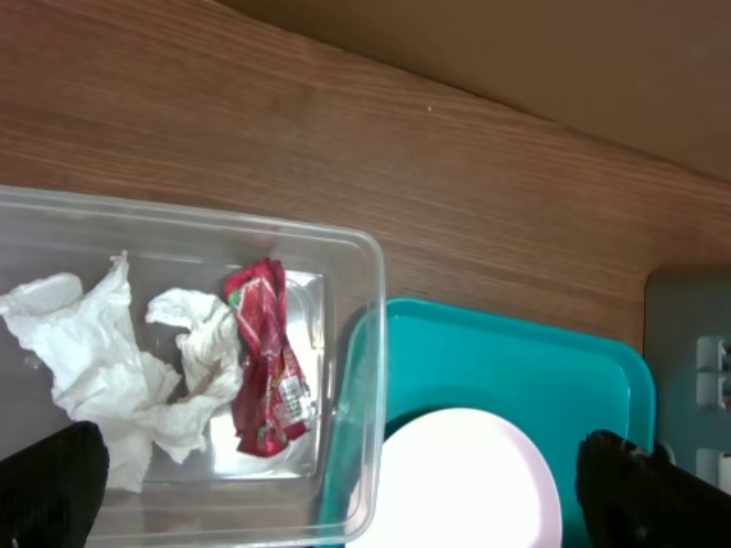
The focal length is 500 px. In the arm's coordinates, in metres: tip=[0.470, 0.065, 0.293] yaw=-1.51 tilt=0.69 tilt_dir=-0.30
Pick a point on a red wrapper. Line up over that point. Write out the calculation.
Red wrapper: at (270, 405)
Going straight down, the gripper lands at: (237, 386)
Gap right in the picture ≈ 0.023 m
Gap up in the picture ≈ -0.013 m
Picture right, in the arm's axes = (cos(yaw), sin(yaw)) = (cos(-1.51), sin(-1.51)) = (0.061, -0.998)
Picture up, in the arm's axes = (-sin(yaw), cos(yaw)) = (0.998, 0.061)
Move = gap right × picture right + gap up × picture up = 0.023 × (0.061, -0.998) + (-0.013) × (0.998, 0.061) = (-0.012, -0.024) m
Goal = tip + move = (0.470, 0.065) + (-0.012, -0.024) = (0.458, 0.041) m
Length of the move = √((-0.012)² + (-0.024)²) = 0.027 m
Lined up to begin with (within 0.02 m)? 0.027 ≥ 0.02, so no
